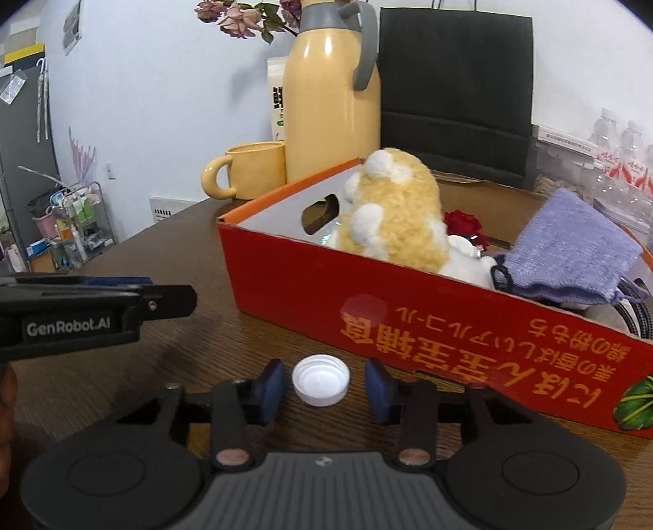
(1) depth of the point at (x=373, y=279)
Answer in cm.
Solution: 14.3
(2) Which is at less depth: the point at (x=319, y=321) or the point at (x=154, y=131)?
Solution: point at (x=319, y=321)
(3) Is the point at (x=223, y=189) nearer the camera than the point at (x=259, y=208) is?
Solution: No.
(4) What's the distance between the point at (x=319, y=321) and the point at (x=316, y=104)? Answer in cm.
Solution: 30.5
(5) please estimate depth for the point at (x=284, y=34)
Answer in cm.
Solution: 57.6
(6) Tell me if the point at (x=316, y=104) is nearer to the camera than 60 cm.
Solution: Yes.
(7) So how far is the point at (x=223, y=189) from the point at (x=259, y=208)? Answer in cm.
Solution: 25.8
